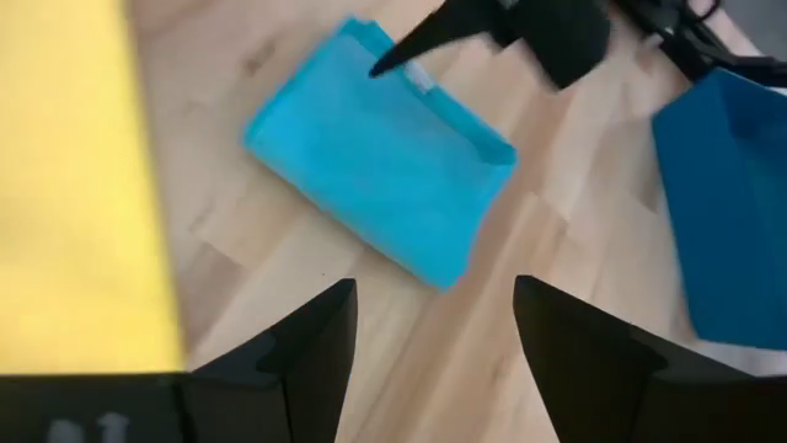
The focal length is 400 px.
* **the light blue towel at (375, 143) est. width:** 14.9 cm
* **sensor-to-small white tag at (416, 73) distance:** 26.7 cm
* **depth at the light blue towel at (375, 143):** 25.4 cm
